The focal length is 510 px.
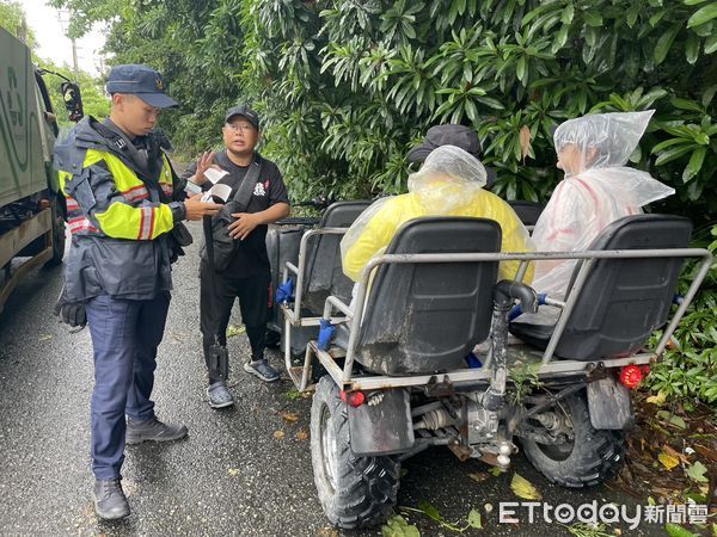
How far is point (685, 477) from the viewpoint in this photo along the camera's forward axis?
2.77 meters

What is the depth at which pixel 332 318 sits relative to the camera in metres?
2.86

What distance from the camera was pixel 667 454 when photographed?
2936mm

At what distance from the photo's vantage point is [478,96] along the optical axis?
3.60 metres

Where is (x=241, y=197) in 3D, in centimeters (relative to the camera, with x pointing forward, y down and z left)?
(327, -45, 74)

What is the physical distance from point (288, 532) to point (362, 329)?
1.08 m

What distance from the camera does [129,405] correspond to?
2988 mm

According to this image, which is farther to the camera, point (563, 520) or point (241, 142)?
point (241, 142)

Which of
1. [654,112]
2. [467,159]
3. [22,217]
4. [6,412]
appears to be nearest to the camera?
[467,159]

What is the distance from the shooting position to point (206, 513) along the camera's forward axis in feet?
8.02

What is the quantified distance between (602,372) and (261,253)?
2.15 meters

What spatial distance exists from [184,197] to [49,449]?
5.31ft

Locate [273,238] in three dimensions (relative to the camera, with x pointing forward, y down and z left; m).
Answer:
(3.45, -0.20, 0.57)

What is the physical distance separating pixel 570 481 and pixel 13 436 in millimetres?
3127

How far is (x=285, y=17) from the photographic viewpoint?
5.39 metres

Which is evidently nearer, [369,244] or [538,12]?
[369,244]

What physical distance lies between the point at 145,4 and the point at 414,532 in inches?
463

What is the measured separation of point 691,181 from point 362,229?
2148 millimetres

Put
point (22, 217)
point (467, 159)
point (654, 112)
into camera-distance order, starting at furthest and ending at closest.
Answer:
point (22, 217)
point (654, 112)
point (467, 159)

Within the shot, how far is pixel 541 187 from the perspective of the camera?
12.4ft

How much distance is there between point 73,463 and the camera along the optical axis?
279 centimetres

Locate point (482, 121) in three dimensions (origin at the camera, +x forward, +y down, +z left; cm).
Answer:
(363, -104, -87)

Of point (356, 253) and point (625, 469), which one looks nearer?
point (356, 253)
